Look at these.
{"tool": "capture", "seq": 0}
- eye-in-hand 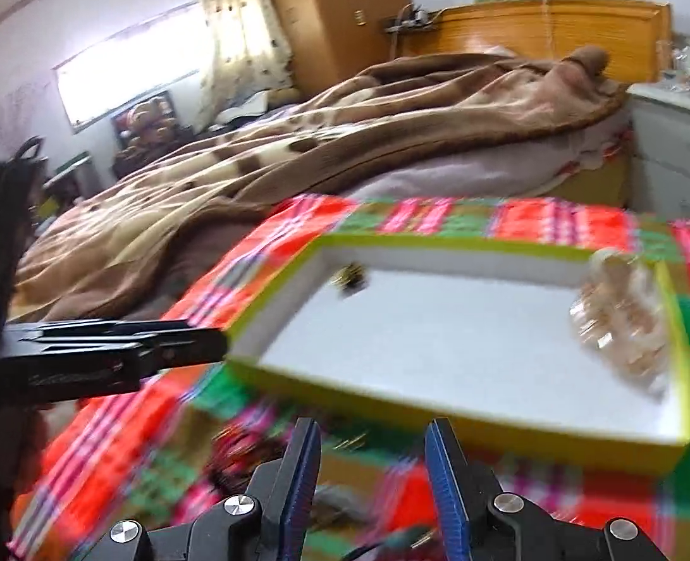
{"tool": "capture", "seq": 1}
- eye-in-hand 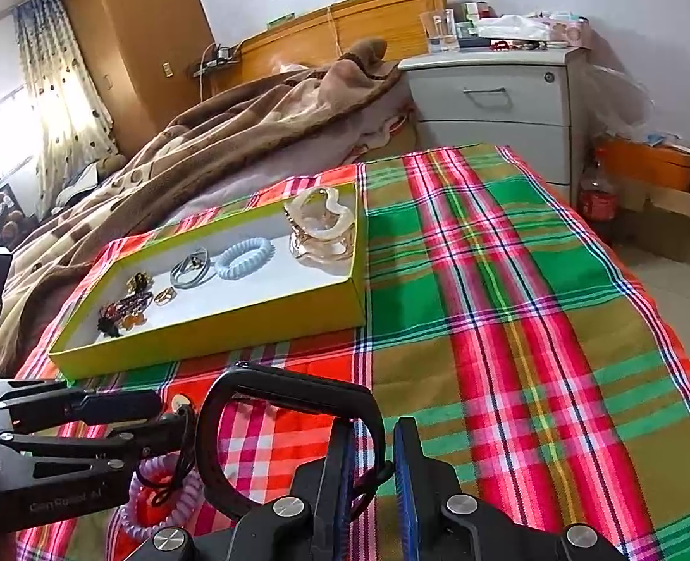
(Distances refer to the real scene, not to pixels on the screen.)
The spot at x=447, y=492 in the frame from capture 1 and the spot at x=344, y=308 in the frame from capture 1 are 15 centimetres apart.
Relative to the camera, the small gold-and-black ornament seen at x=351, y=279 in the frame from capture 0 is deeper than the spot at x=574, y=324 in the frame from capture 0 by 9 centimetres.
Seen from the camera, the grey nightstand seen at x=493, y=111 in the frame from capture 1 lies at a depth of 79 centimetres.
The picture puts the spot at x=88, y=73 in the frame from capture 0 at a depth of 191 centimetres.
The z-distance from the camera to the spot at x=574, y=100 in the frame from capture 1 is 71 centimetres.
